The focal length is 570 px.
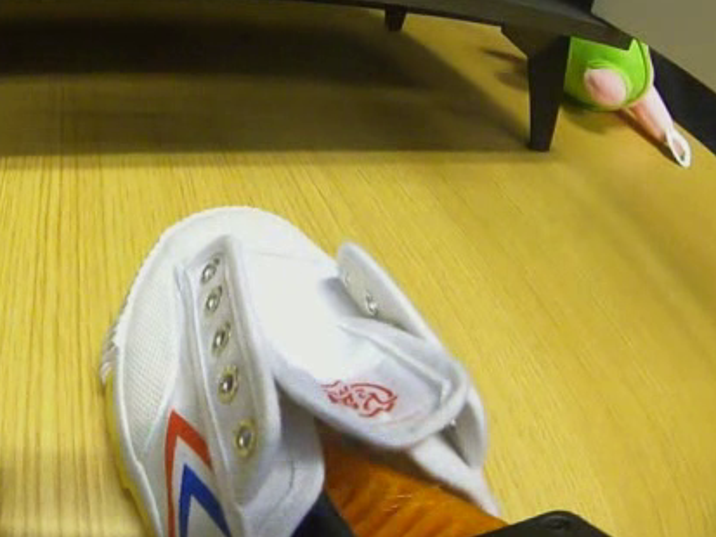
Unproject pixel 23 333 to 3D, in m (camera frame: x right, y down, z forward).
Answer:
(-0.122, 0.031, 0.178)

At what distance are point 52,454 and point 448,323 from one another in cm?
16.5

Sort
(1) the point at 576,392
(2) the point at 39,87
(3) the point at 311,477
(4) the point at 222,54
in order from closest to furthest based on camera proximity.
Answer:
(3) the point at 311,477 < (1) the point at 576,392 < (2) the point at 39,87 < (4) the point at 222,54

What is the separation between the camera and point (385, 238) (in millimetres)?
270

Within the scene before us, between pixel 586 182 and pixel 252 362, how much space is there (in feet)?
1.064

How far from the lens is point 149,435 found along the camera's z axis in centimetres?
13.5

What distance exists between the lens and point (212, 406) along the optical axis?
12.5cm

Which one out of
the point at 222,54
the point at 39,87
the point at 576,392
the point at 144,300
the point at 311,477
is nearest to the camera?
the point at 311,477

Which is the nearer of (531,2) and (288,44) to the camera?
(531,2)

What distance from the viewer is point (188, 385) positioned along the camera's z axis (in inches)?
5.33

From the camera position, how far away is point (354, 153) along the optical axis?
1.049ft

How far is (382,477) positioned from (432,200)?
20.2 centimetres

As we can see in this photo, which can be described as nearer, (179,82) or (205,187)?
(205,187)

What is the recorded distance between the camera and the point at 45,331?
18.2 cm

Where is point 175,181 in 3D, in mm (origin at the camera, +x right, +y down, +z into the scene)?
(-91, -50, 264)

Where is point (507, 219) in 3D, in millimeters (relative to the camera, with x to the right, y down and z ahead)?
(87, -29, 310)

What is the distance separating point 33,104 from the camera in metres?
0.282

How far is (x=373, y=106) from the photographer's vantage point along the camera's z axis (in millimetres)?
370

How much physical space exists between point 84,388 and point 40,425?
22 mm

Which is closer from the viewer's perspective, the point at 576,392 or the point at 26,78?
the point at 576,392

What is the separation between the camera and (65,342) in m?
0.182

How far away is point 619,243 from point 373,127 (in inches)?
7.17

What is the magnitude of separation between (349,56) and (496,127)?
0.457 feet
